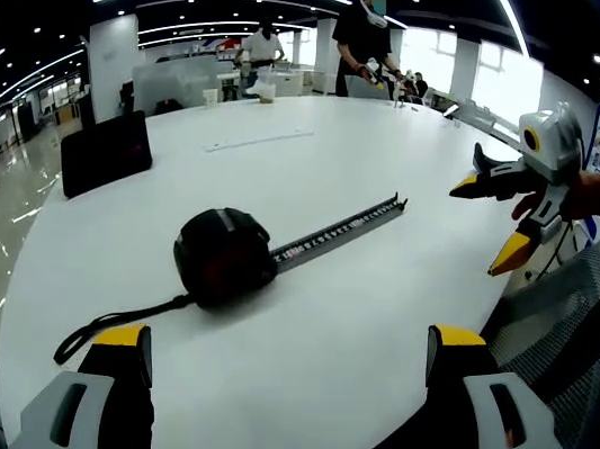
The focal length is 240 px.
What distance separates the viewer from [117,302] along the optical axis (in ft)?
0.65

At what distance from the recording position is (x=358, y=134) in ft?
2.28

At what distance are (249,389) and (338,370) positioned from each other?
79 millimetres

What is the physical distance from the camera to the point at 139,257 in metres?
0.26

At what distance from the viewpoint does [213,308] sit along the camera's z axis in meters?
0.22

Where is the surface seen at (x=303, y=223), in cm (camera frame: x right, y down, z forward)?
(0.5, -0.2, 33.0)

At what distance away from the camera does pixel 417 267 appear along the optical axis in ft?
0.91

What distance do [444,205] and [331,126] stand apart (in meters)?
0.48

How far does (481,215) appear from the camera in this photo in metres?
0.39

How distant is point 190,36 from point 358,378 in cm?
727.8

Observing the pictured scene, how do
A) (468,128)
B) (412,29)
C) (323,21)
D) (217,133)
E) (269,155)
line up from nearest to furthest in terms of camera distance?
1. (269,155)
2. (217,133)
3. (468,128)
4. (412,29)
5. (323,21)

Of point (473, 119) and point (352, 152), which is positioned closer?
point (352, 152)

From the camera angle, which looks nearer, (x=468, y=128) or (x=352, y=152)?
(x=352, y=152)

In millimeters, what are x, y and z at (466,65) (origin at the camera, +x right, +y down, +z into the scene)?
(3432, -3199, 3125)

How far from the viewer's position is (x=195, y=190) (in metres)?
0.38

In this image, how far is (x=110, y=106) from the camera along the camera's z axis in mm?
2950

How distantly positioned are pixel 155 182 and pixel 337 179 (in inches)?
13.86

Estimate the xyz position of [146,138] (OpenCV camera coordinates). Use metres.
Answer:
(-0.338, -0.188, 0.423)

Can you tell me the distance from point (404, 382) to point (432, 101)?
5429mm

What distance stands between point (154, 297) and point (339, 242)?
22.7 cm

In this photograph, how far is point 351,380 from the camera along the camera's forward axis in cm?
17.2

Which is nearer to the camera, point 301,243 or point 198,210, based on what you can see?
point 301,243

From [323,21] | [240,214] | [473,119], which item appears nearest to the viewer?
[240,214]
